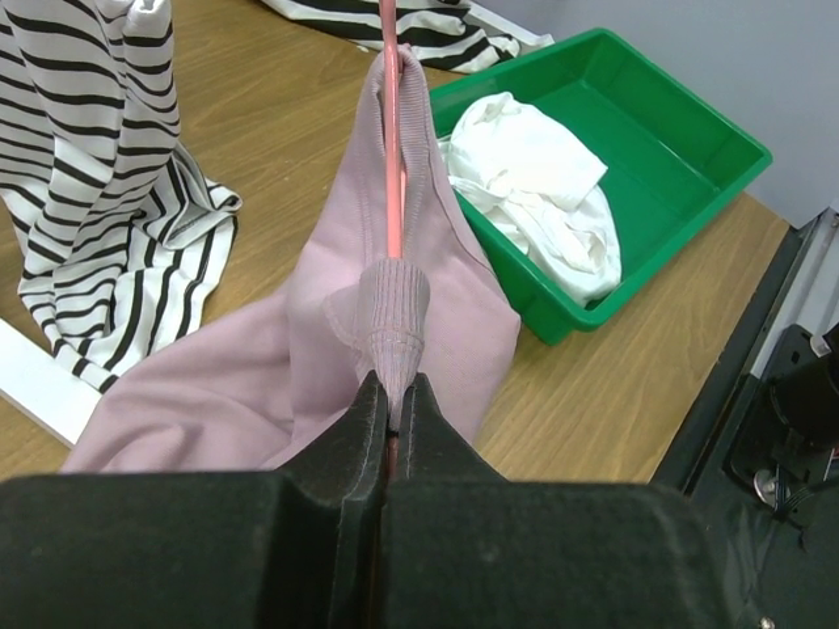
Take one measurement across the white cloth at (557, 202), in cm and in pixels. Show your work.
Actual size ≈ 20.2 cm
Endpoints: (464, 114), (621, 263)
Size in the image = √((621 − 464)² + (263 − 114)²) = 216 px
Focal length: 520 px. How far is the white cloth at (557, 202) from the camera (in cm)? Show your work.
Depth = focal length × actual size / size in the image = 520 × 20.2 / 216 = 48.6 cm
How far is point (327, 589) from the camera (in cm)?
5.5
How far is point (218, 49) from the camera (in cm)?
50.5
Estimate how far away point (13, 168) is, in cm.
33.2
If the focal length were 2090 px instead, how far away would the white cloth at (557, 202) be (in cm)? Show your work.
Depth = focal length × actual size / size in the image = 2090 × 20.2 / 216 = 195.5 cm
